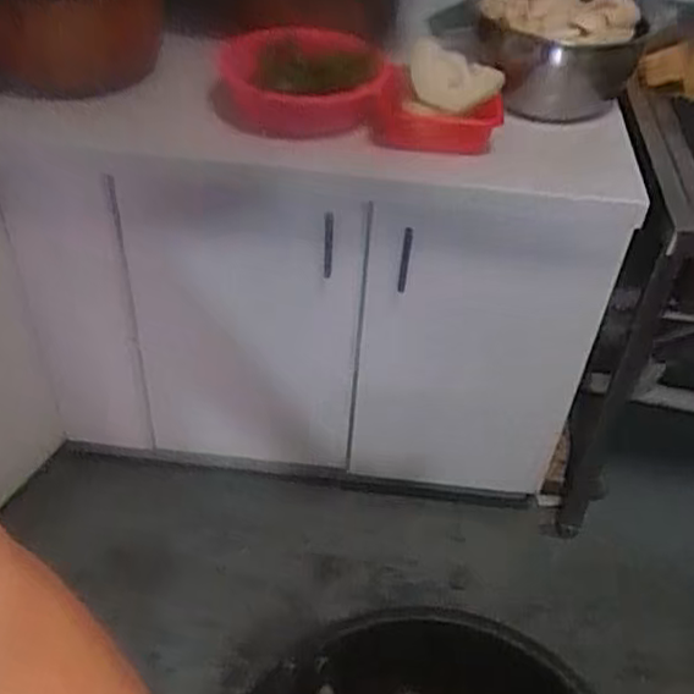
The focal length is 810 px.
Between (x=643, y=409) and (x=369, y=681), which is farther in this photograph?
(x=643, y=409)

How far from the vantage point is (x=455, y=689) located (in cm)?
104.9

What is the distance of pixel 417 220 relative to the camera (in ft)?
3.98

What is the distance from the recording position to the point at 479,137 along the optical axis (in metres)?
1.18

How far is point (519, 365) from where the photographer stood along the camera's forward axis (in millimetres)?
1524

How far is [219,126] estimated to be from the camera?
1.19 metres

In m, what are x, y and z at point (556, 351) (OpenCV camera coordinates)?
(0.385, 0.008, 1.491)

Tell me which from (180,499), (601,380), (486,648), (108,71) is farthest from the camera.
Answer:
(601,380)

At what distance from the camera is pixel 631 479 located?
1848 mm

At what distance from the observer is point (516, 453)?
167.6cm

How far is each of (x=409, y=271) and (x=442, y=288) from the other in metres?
0.07

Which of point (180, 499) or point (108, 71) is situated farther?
point (180, 499)

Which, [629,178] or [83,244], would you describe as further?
[83,244]

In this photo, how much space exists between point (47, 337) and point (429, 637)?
0.92m

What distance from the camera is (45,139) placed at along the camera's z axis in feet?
3.91

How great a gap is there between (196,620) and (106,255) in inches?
27.74

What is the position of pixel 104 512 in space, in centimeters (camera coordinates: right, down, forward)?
(-50.5, 34.4, 169.2)

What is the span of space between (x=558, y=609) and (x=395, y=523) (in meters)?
0.36

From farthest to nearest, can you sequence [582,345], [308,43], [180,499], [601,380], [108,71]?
[601,380], [180,499], [582,345], [308,43], [108,71]

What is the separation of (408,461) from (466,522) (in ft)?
0.57

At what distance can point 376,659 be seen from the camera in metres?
1.06

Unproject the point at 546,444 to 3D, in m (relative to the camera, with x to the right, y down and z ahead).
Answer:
(0.410, 0.199, 1.661)

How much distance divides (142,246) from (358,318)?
1.208 ft
